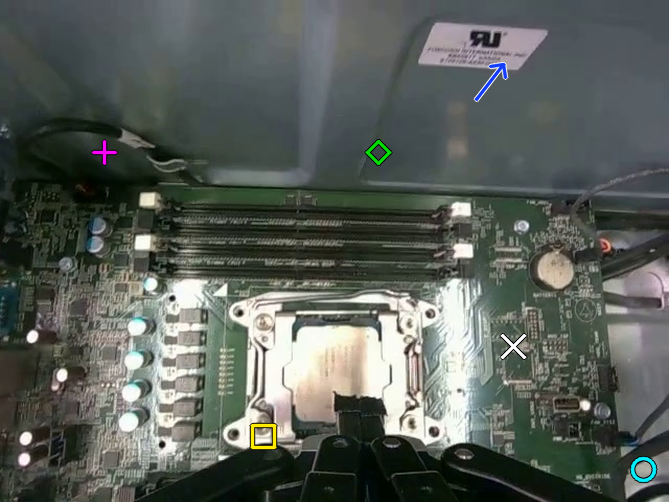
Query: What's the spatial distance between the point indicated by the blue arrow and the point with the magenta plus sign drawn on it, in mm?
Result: 157 millimetres
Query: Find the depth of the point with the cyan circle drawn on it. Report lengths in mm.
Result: 218 millimetres
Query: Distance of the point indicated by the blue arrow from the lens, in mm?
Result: 118 millimetres
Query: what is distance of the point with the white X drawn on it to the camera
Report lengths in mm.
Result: 210 millimetres
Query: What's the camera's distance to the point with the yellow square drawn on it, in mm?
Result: 188 millimetres
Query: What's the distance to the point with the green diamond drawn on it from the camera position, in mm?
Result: 177 millimetres
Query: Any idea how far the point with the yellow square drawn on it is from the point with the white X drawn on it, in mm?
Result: 131 millimetres
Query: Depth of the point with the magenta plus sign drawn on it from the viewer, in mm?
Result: 174 millimetres
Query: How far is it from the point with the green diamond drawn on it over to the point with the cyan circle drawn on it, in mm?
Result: 218 millimetres
